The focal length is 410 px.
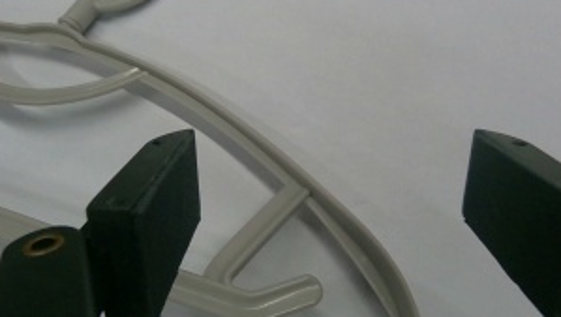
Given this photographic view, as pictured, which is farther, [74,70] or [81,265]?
[74,70]

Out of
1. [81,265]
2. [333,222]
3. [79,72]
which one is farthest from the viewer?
[79,72]

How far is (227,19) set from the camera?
0.736 ft

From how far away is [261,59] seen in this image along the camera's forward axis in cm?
21.0

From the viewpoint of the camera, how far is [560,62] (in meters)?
0.185

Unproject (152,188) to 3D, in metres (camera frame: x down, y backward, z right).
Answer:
(0.005, -0.075, -0.023)

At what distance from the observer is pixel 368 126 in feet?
0.608

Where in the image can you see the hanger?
(271, 166)

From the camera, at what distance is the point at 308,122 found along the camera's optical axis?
0.624 feet

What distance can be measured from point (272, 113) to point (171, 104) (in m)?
0.052

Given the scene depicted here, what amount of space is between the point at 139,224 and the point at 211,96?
0.467ft

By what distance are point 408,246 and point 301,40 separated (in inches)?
4.57

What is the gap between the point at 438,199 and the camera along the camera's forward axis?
0.548 ft

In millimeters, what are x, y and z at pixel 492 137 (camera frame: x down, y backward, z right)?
(-5, -91, 48)

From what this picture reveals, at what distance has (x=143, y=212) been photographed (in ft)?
0.227

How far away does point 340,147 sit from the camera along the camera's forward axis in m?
0.183

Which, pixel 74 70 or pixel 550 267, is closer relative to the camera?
pixel 550 267

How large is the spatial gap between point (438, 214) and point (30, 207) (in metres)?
0.181
